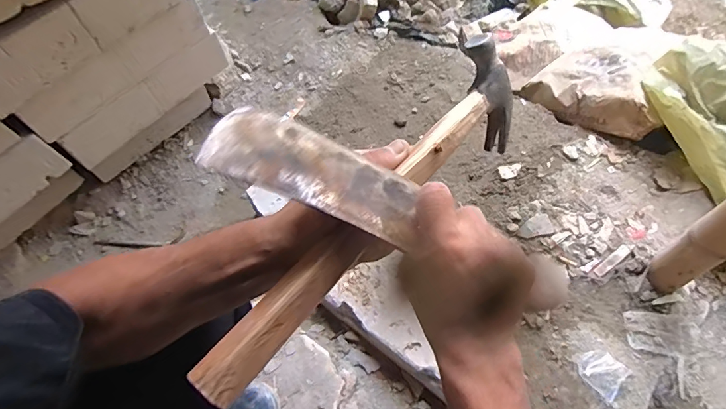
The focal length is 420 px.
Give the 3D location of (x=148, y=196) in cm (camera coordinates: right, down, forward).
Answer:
(-50.8, -1.9, 102.1)

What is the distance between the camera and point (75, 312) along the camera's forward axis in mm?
337

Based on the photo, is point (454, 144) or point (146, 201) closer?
point (454, 144)

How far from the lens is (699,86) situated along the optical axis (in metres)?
0.981

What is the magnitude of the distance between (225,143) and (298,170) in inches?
1.82

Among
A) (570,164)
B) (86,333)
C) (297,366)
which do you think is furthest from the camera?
(570,164)

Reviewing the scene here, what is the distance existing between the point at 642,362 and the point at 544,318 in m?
0.195

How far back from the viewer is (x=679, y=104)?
2.925 ft

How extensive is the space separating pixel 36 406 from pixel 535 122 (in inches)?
42.46

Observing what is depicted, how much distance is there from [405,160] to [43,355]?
292mm

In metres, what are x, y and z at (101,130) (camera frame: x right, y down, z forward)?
(-0.541, -0.152, 0.895)

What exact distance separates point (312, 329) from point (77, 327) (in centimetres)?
51.5

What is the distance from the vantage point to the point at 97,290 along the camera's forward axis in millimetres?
344

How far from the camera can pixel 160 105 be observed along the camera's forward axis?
967 millimetres

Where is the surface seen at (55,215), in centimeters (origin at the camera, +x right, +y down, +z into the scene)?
(-69.4, 2.4, 98.1)

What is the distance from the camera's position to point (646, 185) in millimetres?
952

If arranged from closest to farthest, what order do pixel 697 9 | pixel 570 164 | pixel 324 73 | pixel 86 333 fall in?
pixel 86 333, pixel 570 164, pixel 324 73, pixel 697 9

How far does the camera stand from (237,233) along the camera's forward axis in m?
0.339

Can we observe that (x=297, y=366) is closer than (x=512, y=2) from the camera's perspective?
Yes

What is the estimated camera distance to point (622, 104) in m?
0.970

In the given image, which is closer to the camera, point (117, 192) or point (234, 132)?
point (234, 132)

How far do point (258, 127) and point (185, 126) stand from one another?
952mm

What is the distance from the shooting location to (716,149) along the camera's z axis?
87.5 centimetres
